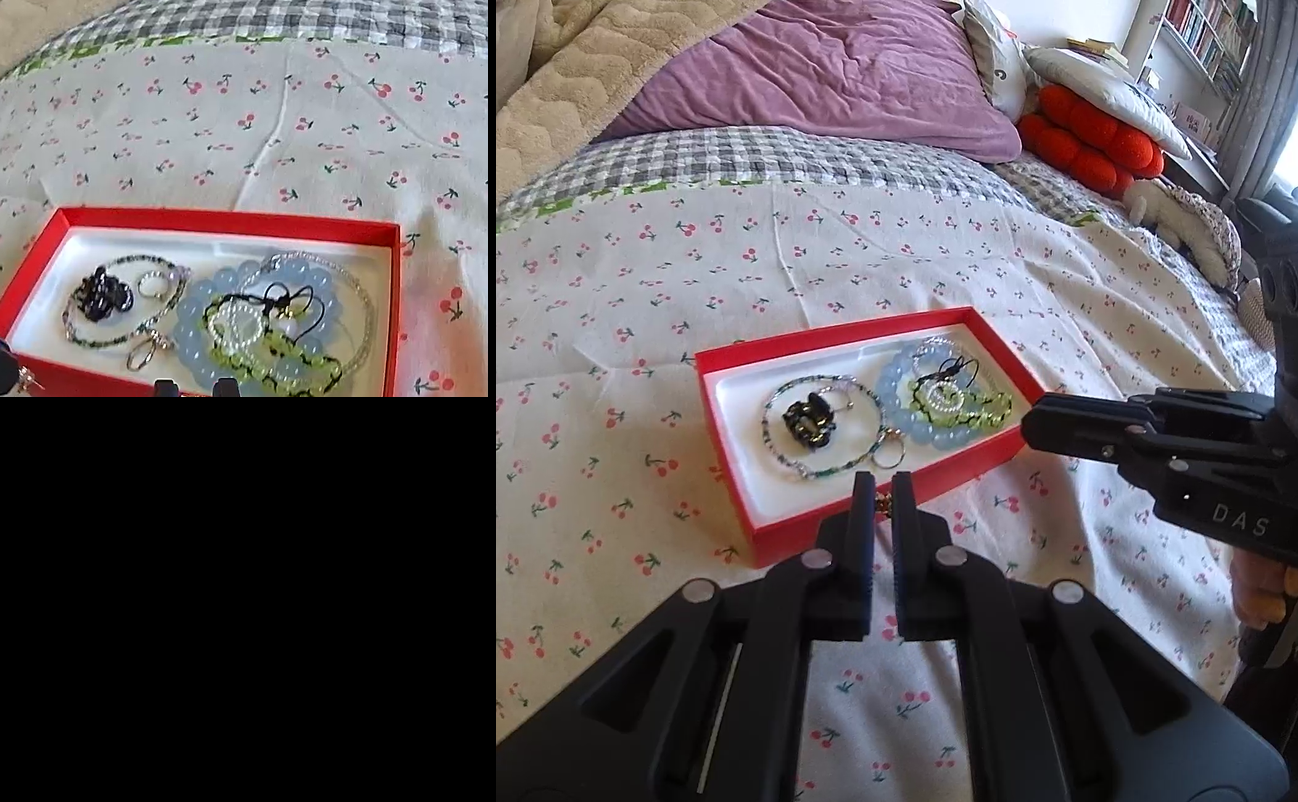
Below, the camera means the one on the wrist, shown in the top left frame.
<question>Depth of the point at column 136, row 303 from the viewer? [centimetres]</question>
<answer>20.2 centimetres</answer>
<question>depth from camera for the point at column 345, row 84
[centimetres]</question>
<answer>33.9 centimetres</answer>
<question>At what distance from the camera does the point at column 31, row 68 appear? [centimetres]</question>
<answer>48.0 centimetres</answer>
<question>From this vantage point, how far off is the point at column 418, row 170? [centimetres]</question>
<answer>26.5 centimetres</answer>
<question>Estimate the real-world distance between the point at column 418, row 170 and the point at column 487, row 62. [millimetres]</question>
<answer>132 millimetres</answer>
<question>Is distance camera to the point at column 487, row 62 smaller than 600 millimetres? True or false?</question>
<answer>true</answer>
